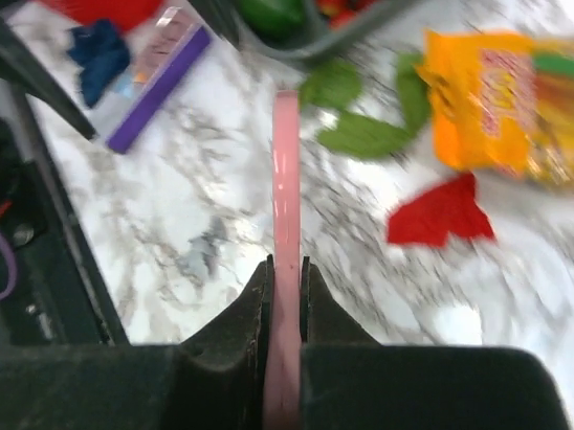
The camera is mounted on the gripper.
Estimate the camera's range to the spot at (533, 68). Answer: 0.330 m
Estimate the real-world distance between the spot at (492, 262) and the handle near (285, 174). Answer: 0.282 m
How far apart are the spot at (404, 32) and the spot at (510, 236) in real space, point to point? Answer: 0.246 m
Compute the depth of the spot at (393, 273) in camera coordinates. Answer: 0.410 m
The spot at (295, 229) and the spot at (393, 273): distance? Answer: 0.289 m
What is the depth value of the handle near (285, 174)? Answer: 0.148 m
